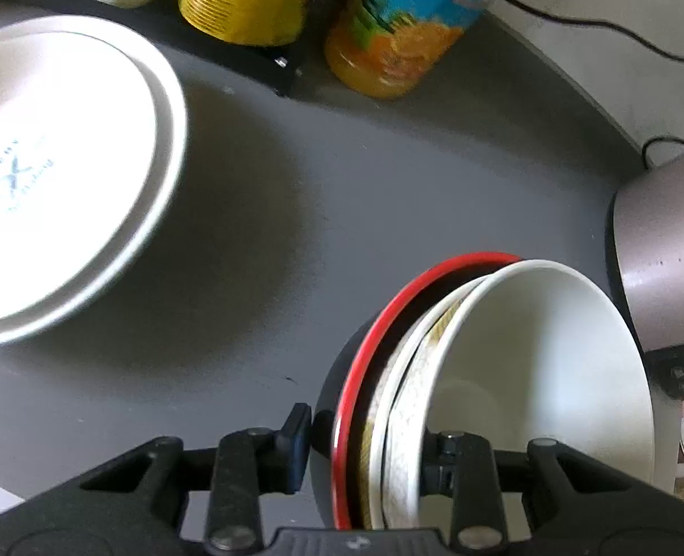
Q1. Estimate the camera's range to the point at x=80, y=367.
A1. 19.1 centimetres

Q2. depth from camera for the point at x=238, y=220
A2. 24.8 centimetres

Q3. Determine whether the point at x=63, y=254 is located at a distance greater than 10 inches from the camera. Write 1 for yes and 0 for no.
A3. 0

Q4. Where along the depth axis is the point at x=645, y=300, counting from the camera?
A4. 32.5 centimetres

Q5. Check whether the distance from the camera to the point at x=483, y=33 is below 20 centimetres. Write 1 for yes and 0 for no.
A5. 0

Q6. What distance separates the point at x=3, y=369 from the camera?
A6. 17.1 centimetres

